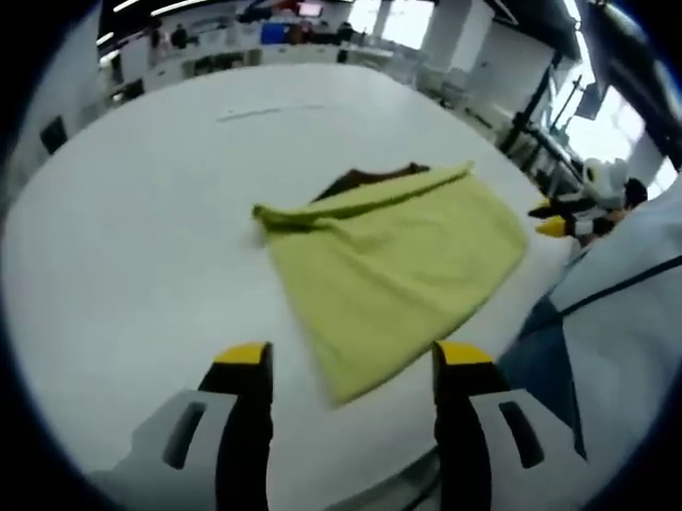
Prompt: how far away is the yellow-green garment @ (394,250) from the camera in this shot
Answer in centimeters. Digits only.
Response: 22.9

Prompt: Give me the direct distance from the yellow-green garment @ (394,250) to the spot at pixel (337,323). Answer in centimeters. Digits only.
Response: 9.6

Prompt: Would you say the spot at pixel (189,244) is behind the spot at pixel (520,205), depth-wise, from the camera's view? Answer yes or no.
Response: No

